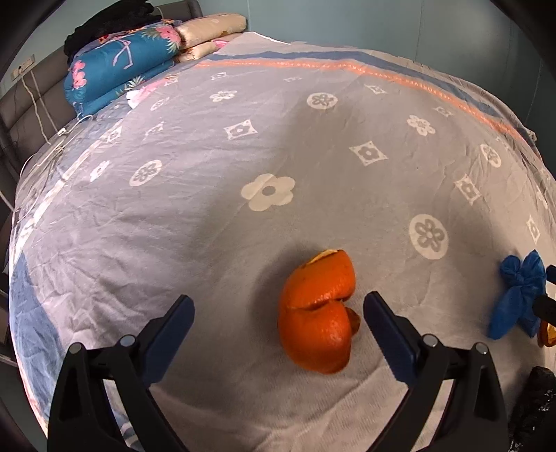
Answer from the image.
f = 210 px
What distance separates point (286, 263) from the camera? A rough figure will do.
Answer: 15cm.
Say the depth of point (314, 245). A rough figure will do.
Answer: 16cm.
At what distance from the camera does point (381, 305) appear? A rough figure will do.
Answer: 9cm.
What's the camera depth reading for point (194, 75)? A rough figure will do.
Answer: 38cm.
Next, the distance between point (422, 217) and point (288, 394). A rough figure will do.
Answer: 18cm.
Judge whether point (288, 394) lies more than 19cm away from the camera. (Y/N)
Answer: N.
